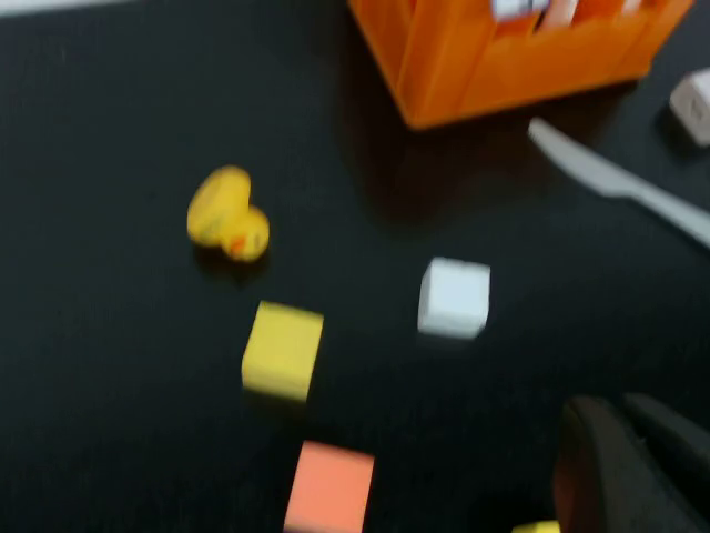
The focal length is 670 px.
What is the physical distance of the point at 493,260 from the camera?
43.4 cm

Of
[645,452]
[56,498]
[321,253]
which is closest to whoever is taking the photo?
[645,452]

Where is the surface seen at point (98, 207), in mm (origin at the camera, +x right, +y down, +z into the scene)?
(-156, -43, 418)

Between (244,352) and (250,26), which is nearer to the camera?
(244,352)

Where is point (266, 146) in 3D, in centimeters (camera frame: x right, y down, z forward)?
(-5.7, -8.8, 45.5)

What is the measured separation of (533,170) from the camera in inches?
18.57

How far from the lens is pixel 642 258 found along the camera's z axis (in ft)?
1.473

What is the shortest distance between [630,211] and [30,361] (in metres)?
0.390

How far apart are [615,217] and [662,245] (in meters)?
0.036

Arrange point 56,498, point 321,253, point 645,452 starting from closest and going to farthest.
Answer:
point 645,452
point 56,498
point 321,253

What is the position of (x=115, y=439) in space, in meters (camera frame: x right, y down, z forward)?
(-0.123, 0.086, 0.355)

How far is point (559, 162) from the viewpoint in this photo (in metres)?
0.477

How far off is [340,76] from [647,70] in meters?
0.233

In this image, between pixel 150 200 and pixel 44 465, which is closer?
pixel 44 465

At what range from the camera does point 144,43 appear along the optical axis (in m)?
0.482

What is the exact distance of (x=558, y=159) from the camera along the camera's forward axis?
47.8 cm

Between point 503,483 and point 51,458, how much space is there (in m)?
0.238

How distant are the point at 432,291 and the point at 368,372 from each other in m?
0.060

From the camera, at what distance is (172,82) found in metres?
0.470

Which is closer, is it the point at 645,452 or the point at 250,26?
the point at 645,452

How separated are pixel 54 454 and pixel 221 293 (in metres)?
0.122

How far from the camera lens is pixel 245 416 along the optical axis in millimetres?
368

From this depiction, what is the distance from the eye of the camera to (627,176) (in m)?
0.476
